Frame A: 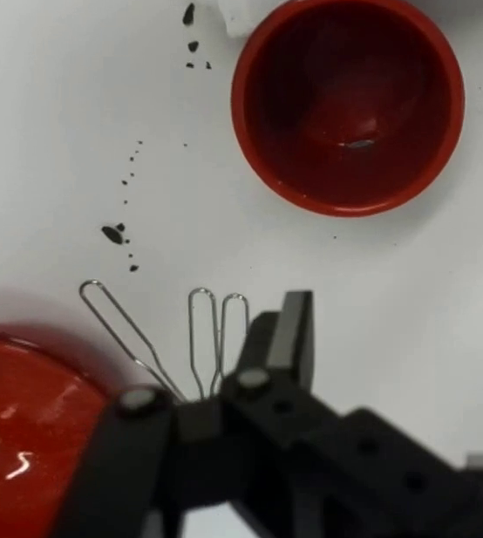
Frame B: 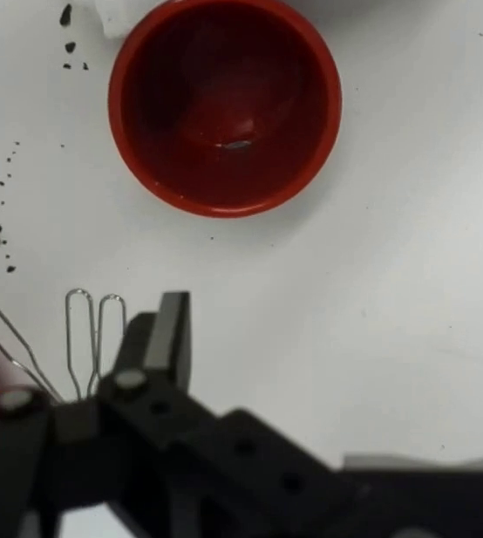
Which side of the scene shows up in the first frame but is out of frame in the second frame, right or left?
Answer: left
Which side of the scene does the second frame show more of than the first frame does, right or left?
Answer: right
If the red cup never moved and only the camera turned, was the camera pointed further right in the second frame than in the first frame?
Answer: yes
